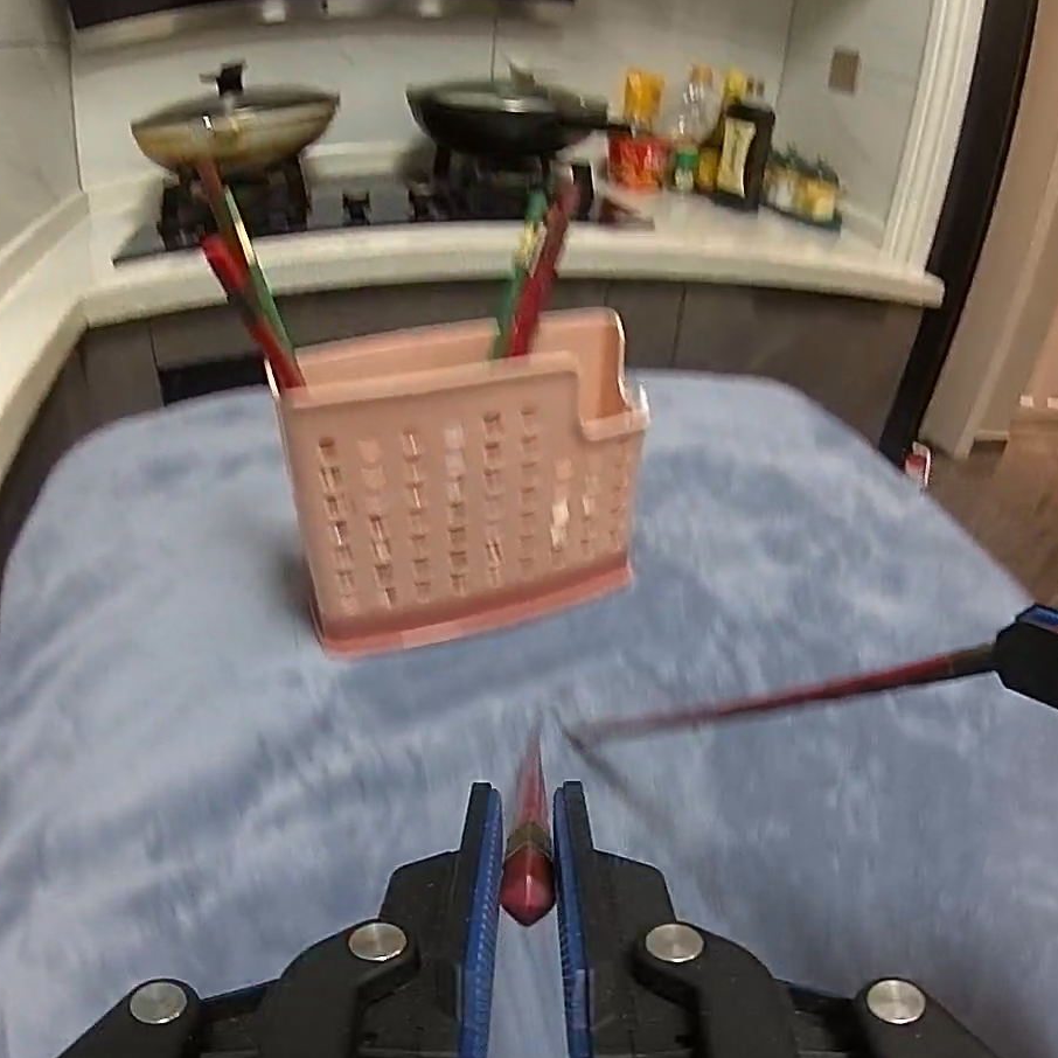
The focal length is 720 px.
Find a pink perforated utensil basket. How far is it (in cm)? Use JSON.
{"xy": [463, 487], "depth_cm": 33.6}
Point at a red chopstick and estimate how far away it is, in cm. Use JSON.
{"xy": [559, 218], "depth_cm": 33.9}
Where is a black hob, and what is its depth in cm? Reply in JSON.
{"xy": [280, 202], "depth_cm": 90.3}
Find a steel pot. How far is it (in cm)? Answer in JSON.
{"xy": [242, 129], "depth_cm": 74.7}
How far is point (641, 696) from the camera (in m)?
0.363
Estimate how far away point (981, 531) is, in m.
1.965
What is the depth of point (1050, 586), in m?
1.800
